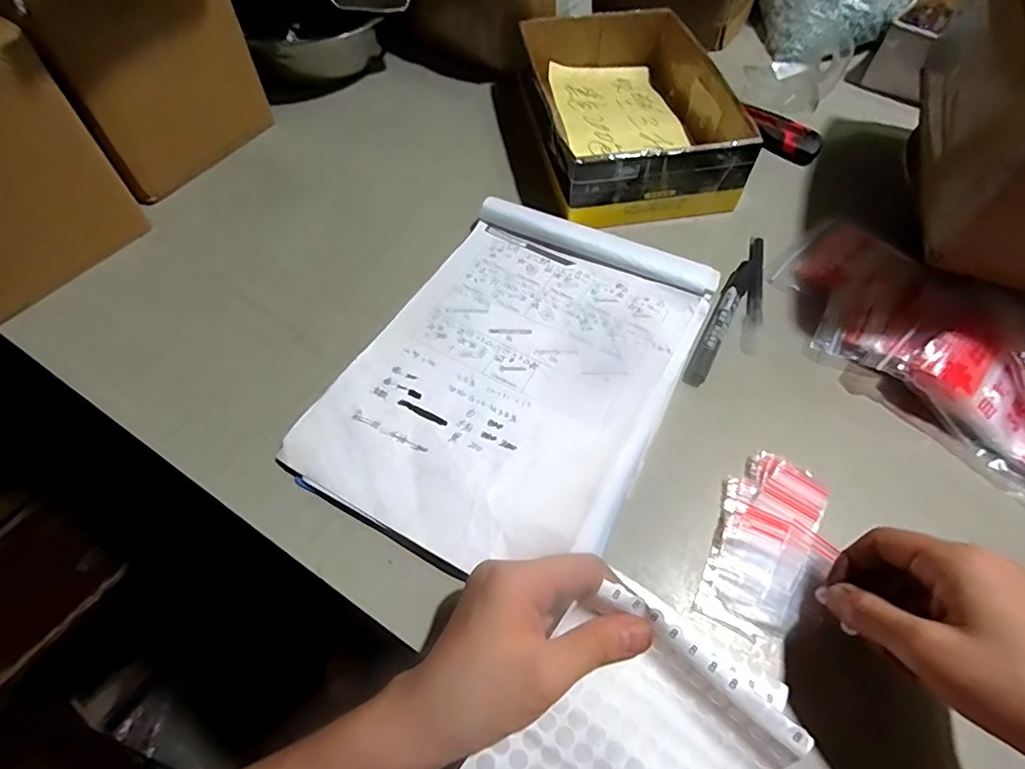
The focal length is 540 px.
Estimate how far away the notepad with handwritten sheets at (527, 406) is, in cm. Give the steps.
Edges: (591, 227), (440, 560)
Real size across the view ≈ 28.3 cm
Size in the image = √((591 - 440)² + (560 - 227)²) = 366 px
Distance from the camera = focal length × real size / size in the image = 540 × 28.3 / 366 = 41.8 cm
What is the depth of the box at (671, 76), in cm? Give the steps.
Edges: (535, 130), (759, 130)
Real size across the view ≈ 22.7 cm
Size in the image = 759 - 535 = 224 px
Distance from the camera = focal length × real size / size in the image = 540 × 22.7 / 224 = 54.7 cm
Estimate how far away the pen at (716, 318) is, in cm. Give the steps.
Edges: (748, 261), (690, 385)
Real size across the view ≈ 11.4 cm
Size in the image = √((748 - 690)² + (385 - 261)²) = 137 px
Distance from the camera = focal length × real size / size in the image = 540 × 11.4 / 137 = 44.9 cm
